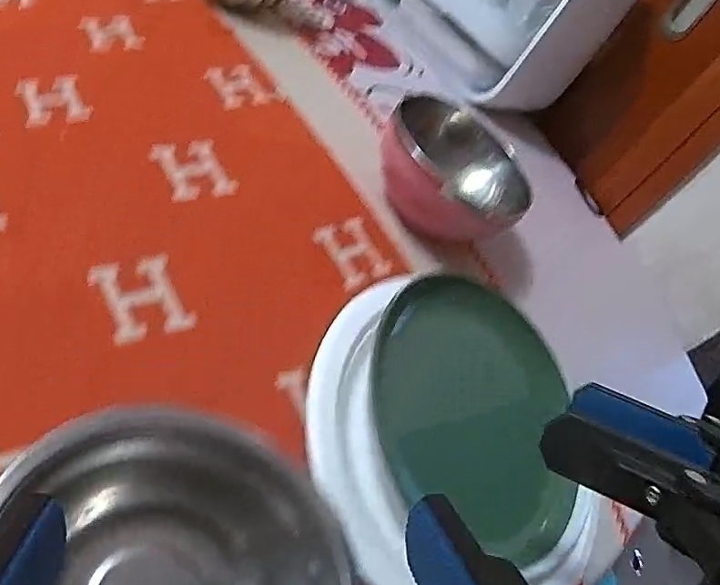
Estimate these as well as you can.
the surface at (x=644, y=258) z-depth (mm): 631
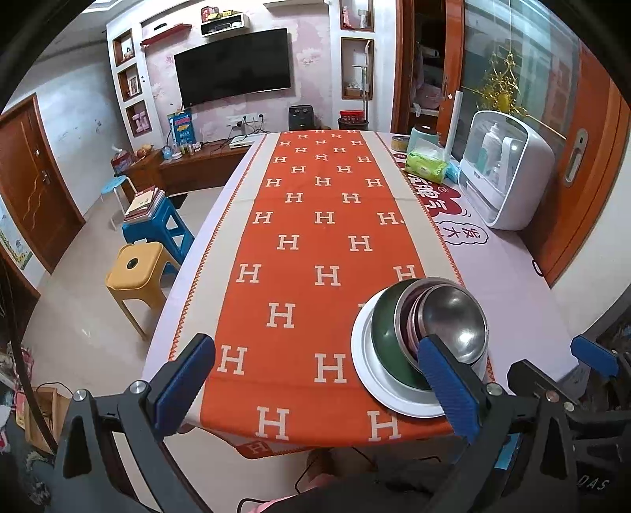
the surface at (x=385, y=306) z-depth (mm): 341
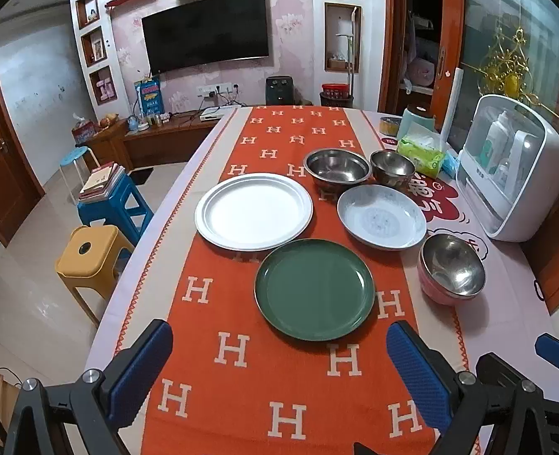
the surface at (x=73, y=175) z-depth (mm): 2390
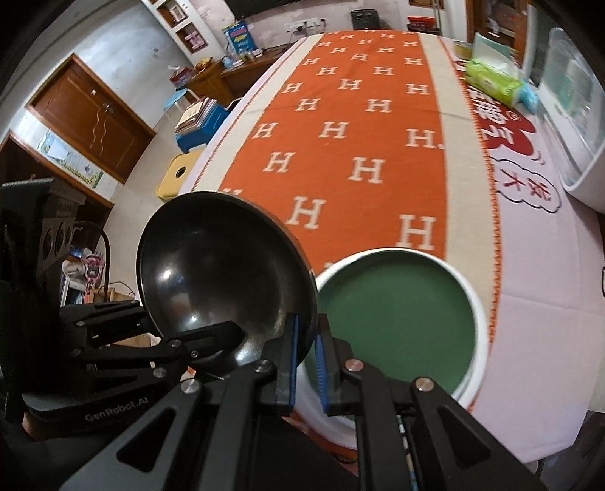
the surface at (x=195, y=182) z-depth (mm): 427
